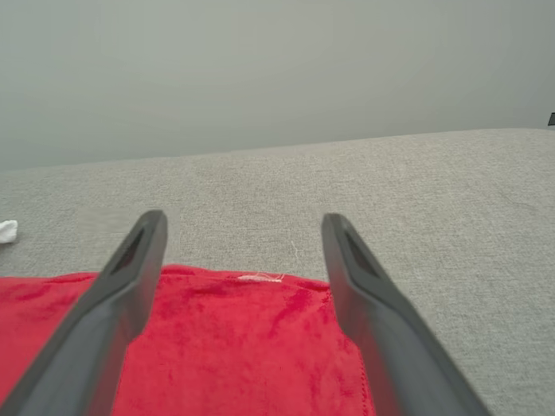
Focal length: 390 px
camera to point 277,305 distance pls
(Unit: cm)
I'd say 23.1 centimeters.
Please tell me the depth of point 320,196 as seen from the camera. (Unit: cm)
Looks like 33.1 centimeters.
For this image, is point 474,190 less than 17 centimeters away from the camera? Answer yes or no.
no
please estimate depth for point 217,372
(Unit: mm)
It's 205 millimeters away.
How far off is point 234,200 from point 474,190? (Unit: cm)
Roughly 19.4 centimeters.
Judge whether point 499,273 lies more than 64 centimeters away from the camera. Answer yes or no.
no
